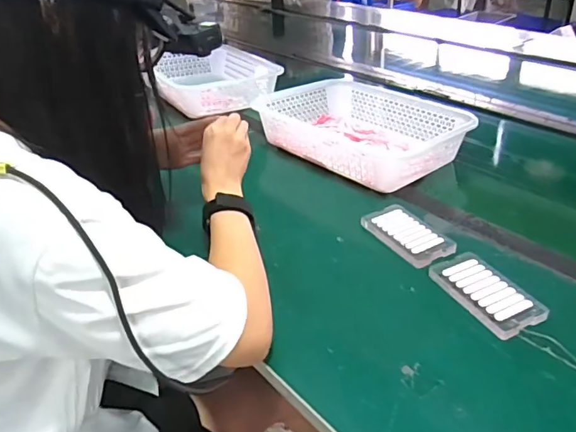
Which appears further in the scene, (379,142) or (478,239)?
(379,142)

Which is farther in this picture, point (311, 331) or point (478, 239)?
point (478, 239)

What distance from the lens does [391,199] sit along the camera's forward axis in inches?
30.95

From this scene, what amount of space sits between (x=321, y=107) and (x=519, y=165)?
0.986 meters

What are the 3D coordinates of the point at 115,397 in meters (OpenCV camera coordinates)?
(-0.216, 0.228, 0.652)

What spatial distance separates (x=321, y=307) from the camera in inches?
22.71

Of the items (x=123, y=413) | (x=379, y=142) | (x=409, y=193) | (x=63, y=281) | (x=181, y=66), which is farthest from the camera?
(x=181, y=66)

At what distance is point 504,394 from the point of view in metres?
0.462

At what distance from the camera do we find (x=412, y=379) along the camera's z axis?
48.3 cm

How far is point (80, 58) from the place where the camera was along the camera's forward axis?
1.531 ft

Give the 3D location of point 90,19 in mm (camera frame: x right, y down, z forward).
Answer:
(-185, -184, 462)

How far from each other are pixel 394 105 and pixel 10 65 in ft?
2.347

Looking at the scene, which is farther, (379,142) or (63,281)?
(379,142)

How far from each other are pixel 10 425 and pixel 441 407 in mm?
420

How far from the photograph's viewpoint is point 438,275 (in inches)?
23.59

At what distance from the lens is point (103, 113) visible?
1.609ft

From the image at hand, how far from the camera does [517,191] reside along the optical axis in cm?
176.4

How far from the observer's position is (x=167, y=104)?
3.707ft

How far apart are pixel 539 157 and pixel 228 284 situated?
1.445 m

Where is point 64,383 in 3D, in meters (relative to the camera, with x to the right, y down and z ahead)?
(-0.224, 0.168, 0.521)

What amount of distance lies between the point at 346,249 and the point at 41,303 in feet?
1.218

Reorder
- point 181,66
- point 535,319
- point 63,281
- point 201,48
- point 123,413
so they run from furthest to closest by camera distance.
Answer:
point 181,66, point 123,413, point 201,48, point 535,319, point 63,281

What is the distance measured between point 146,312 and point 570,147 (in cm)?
144.0
